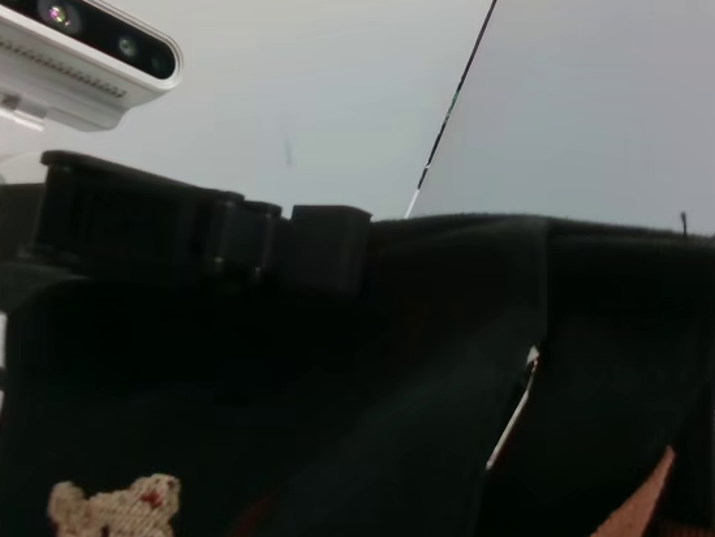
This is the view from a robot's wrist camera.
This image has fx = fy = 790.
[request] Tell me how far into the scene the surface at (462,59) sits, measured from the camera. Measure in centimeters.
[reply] Roughly 97.4 cm
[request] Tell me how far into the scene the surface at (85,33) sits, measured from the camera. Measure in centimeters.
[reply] Roughly 31.3 cm
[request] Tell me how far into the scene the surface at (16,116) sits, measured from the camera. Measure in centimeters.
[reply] Roughly 32.1 cm
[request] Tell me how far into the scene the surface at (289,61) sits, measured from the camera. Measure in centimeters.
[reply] Roughly 83.8 cm
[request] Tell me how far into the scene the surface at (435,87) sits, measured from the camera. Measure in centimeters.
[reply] Roughly 95.3 cm
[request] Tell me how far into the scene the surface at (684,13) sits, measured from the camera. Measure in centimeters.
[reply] Roughly 74.3 cm
